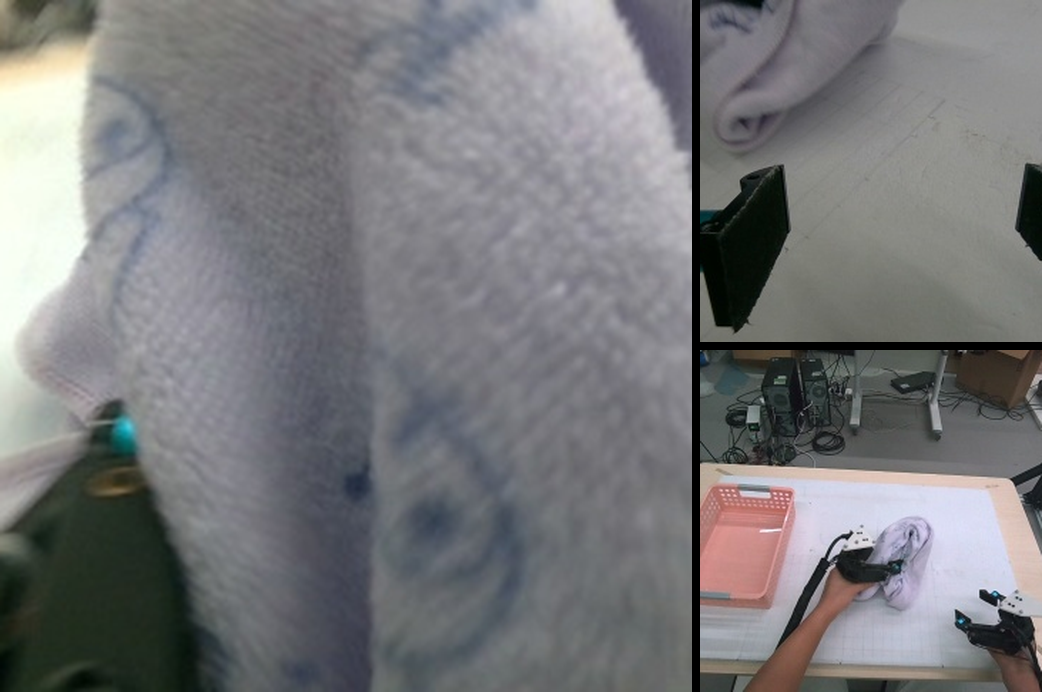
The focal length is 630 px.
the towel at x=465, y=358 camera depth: 2 inches
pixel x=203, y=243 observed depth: 3 inches
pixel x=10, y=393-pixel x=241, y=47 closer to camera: Pixel x=241, y=47
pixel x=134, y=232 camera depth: 3 inches
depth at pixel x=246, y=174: 3 inches
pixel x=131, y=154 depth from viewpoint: 3 inches
